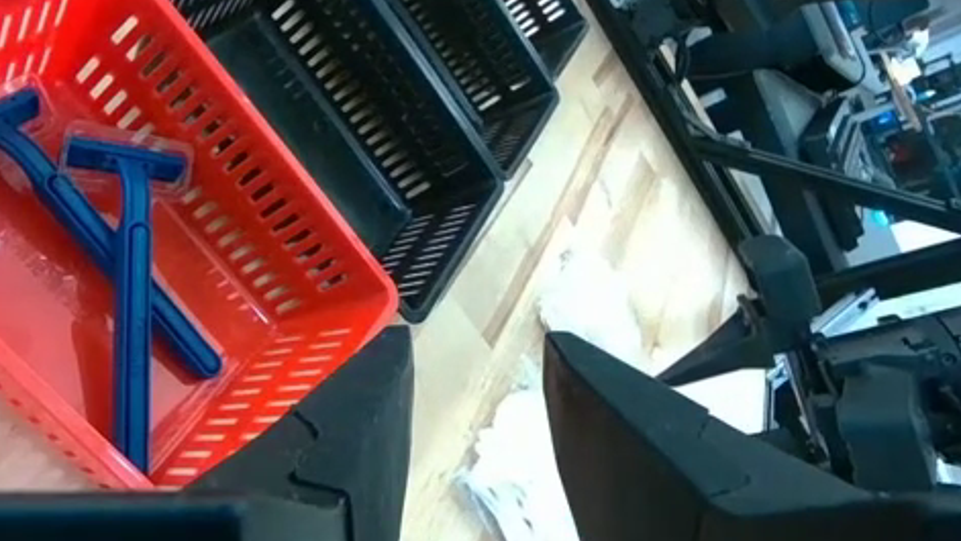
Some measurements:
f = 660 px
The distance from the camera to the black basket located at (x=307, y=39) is 323mm.
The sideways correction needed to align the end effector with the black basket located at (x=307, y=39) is 66mm to the left.
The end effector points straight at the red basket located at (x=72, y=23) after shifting 123mm to the left and 50mm up.
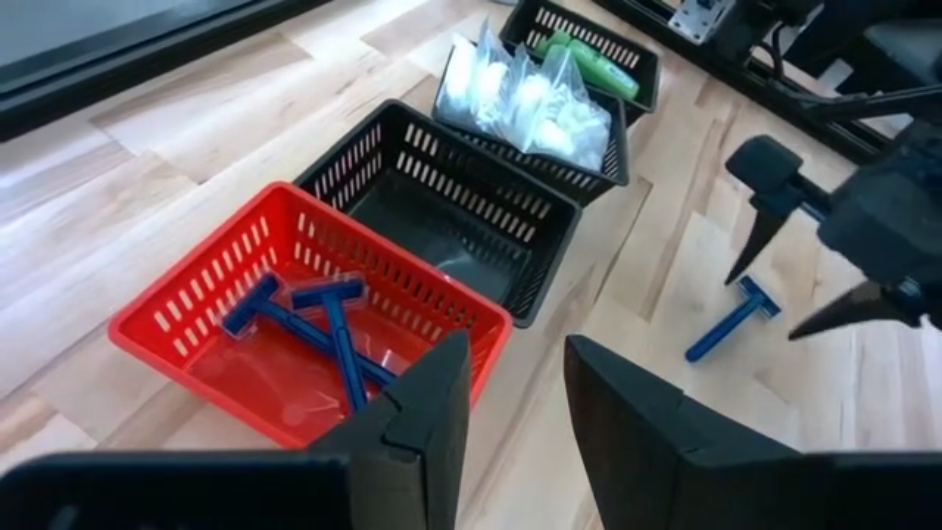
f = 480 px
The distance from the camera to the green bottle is 453mm.
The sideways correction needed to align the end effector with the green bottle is 107mm to the right.
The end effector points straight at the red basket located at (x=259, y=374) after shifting 128mm to the left and 86mm down.
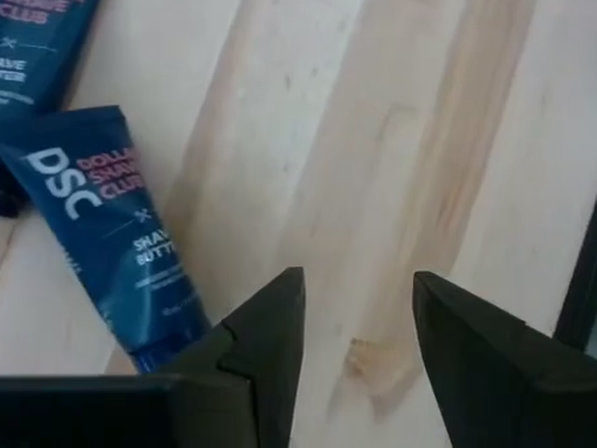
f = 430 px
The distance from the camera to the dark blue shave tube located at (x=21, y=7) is 145mm.
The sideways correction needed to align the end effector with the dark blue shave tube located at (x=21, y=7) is 112mm to the left.
